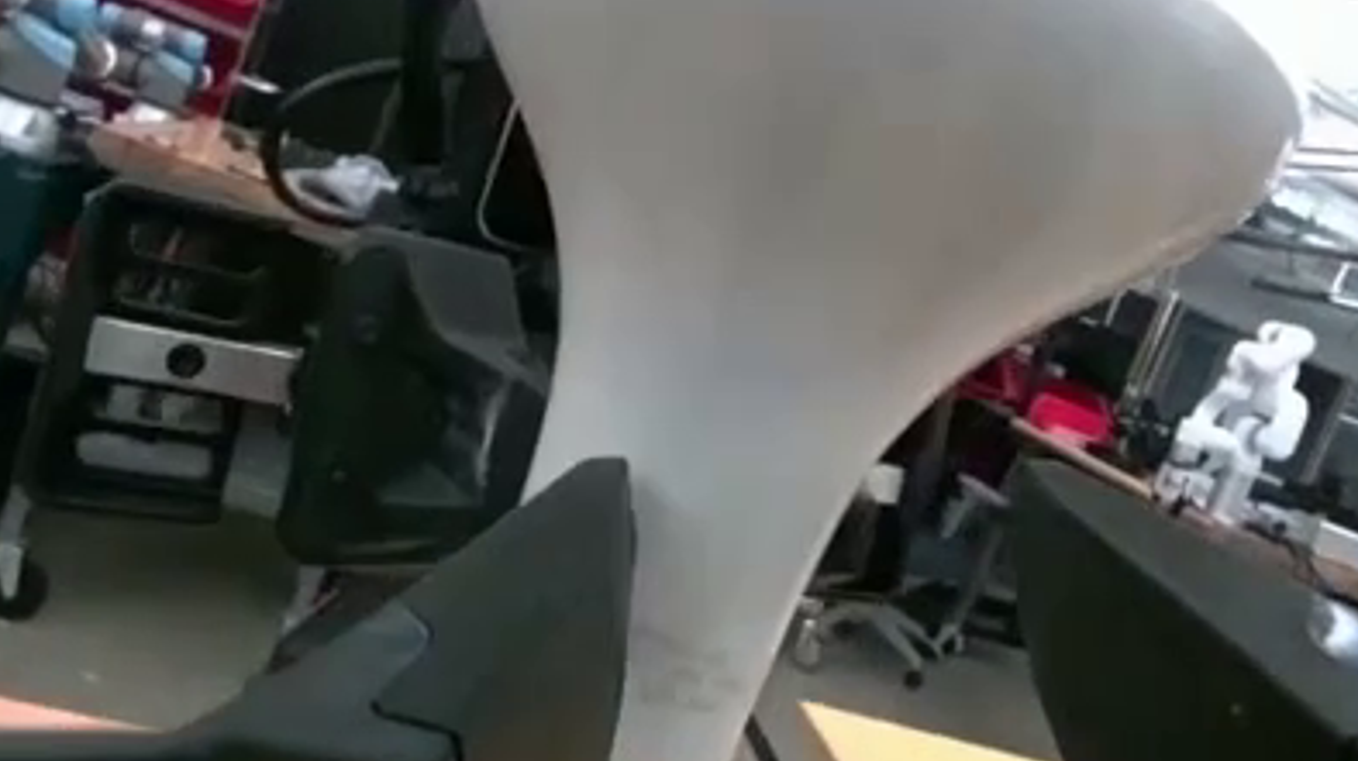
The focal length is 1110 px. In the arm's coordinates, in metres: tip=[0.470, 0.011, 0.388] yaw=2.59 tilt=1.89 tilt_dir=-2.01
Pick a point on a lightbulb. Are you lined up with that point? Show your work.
Lightbulb: at (901, 115)
Going straight down, the gripper lands at: (827, 497)
Offset right in the picture ≈ -0.006 m, after correcting for the viewing angle (in raw pixels, the point is right of the landing spot)
Offset up in the picture ≈ -0.011 m, after correcting for the viewing angle (in raw pixels, the point is above the landing spot)
Picture right, in the arm's axes = (cos(yaw), sin(yaw)) = (cos(2.59), sin(2.59)) = (-0.852, 0.524)
Picture up, in the arm's axes = (-sin(yaw), cos(yaw)) = (-0.524, -0.852)
Move = offset right × picture right + offset up × picture up = -0.006 × (-0.852, 0.524) + (-0.011) × (-0.524, -0.852) = (0.011, 0.006) m
Target = tip + move = (0.470, 0.011) + (0.011, 0.006) = (0.481, 0.017) m
Length of the move = √(0.011² + 0.006²) = 0.013 m
Lined up (within 0.02 m)? 0.013 < 0.02, so yes
